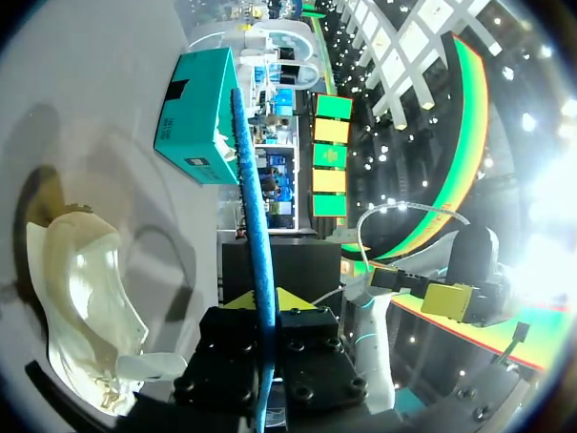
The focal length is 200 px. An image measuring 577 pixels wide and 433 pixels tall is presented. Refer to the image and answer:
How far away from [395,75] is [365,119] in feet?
7.142

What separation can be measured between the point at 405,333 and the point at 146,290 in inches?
236.96

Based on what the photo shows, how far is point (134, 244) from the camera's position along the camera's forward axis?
0.288 meters

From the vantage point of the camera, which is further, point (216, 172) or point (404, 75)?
point (404, 75)

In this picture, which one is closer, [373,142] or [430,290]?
[430,290]

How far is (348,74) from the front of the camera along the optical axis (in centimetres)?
639.4

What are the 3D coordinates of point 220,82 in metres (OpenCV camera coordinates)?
(-0.146, -0.298, 0.358)

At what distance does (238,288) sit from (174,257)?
2.139 metres

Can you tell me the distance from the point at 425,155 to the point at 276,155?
473.2 centimetres

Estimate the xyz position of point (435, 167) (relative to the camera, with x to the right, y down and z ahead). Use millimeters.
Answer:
(3502, -1151, 3758)

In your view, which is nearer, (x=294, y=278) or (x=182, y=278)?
(x=182, y=278)

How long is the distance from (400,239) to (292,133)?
4971 mm

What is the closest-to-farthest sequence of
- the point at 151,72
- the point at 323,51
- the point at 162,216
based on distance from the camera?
the point at 151,72 < the point at 162,216 < the point at 323,51

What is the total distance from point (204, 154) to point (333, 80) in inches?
321.27

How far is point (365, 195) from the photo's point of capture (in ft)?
21.540

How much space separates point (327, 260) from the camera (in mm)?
2270

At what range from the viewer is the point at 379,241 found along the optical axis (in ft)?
18.790

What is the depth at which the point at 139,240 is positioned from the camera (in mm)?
306

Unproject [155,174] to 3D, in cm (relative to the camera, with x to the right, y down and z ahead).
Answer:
(-28.5, -9.2, 36.2)

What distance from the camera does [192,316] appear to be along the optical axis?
0.541 metres

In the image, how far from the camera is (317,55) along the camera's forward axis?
5830mm

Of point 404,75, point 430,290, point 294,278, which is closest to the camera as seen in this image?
point 430,290

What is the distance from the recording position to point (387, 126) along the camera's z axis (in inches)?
208.13
